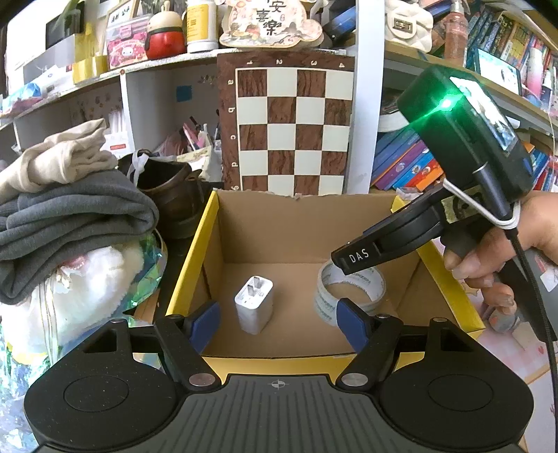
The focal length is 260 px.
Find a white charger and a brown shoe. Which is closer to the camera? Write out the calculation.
White charger: at (254, 303), depth ≈ 25.7 cm
Brown shoe: at (167, 195), depth ≈ 30.1 cm
Compare the depths: 25.7 < 30.1
Answer: white charger
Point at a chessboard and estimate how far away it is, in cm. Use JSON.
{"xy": [289, 129], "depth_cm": 26.9}
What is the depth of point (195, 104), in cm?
59.8
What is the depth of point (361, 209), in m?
0.33
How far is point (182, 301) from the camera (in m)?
0.18
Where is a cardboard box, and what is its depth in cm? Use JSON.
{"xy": [300, 223], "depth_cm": 33.7}
